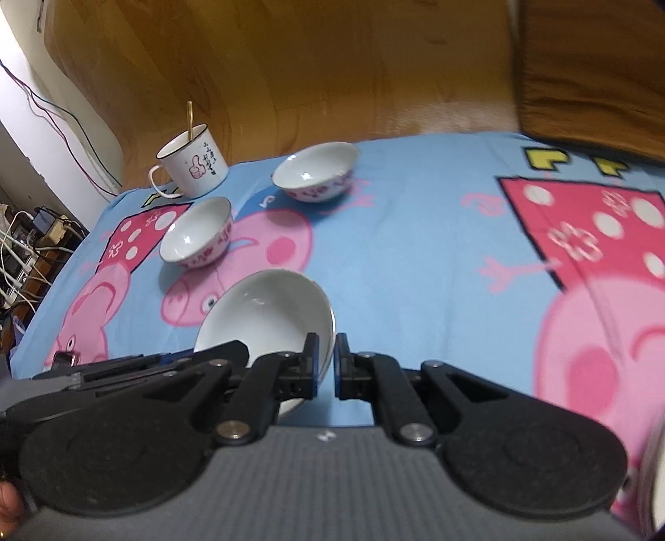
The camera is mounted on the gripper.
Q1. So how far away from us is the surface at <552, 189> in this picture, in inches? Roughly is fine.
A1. 9 in

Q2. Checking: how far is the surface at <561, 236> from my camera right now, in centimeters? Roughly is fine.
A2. 19 cm

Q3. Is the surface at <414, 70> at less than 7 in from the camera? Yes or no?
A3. no

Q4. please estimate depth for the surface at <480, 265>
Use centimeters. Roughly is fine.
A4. 21 cm

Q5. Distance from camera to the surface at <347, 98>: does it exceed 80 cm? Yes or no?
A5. no

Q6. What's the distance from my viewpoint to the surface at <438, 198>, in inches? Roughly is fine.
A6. 11 in

